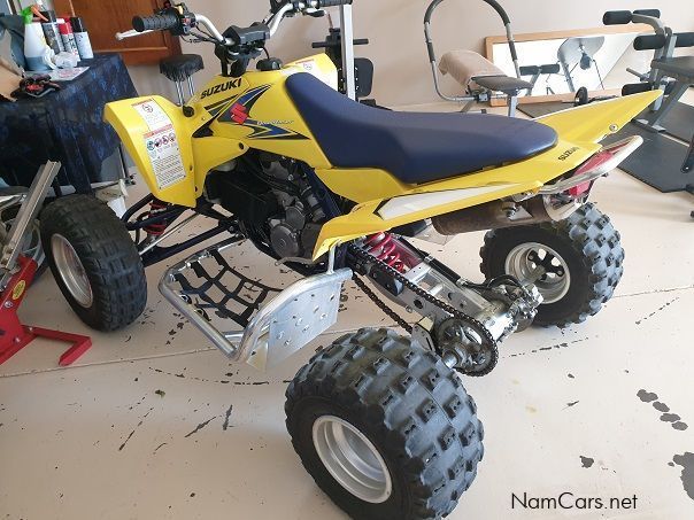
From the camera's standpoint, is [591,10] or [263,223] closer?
[263,223]

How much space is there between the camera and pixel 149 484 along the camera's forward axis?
55.7 inches

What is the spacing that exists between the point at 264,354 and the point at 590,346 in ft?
3.65

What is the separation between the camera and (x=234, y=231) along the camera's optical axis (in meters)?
1.86

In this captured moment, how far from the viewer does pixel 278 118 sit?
4.59ft

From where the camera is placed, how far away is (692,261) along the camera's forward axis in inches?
88.0

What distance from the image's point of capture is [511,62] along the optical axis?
4.35 meters

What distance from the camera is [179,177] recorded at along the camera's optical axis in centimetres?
166

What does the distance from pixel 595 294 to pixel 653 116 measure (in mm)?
2786

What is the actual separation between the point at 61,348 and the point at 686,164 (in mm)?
3207

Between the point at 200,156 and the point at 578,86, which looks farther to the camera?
the point at 578,86

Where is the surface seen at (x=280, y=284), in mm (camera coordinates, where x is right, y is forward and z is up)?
(-277, 2234, -101)

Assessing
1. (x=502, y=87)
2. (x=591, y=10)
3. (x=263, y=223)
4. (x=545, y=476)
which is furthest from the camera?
(x=591, y=10)

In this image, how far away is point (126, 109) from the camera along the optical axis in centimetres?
156

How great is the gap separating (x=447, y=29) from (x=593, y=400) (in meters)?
3.53

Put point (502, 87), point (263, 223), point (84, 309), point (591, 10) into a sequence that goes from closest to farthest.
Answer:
point (263, 223), point (84, 309), point (502, 87), point (591, 10)

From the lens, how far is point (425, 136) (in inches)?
45.9

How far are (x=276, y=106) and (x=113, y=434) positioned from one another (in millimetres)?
1061

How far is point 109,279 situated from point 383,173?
1.06 m

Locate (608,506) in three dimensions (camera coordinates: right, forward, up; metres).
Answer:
(0.64, 1.31, -0.61)

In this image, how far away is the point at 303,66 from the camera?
5.49ft

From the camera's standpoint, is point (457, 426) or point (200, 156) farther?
point (200, 156)

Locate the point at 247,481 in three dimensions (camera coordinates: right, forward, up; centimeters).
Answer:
(-26, 141, -59)
